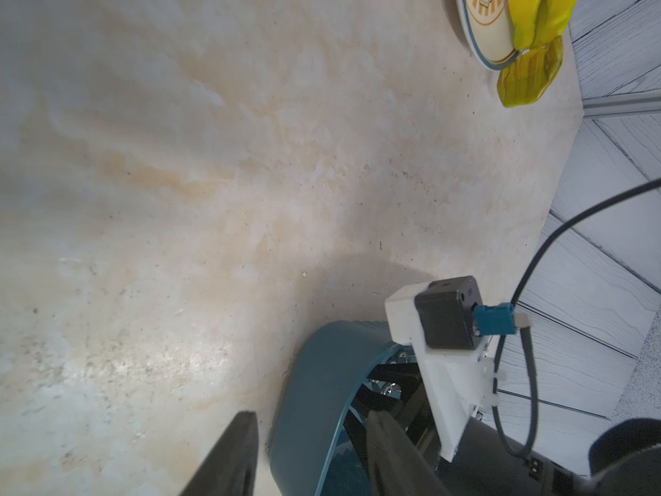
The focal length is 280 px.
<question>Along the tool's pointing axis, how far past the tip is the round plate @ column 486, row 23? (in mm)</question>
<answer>257 mm</answer>
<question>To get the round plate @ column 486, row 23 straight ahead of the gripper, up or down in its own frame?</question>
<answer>up</answer>
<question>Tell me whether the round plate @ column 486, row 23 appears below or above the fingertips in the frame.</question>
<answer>above</answer>
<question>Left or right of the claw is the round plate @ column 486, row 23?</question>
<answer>right</answer>
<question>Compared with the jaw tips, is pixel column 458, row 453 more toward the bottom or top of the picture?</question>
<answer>bottom</answer>
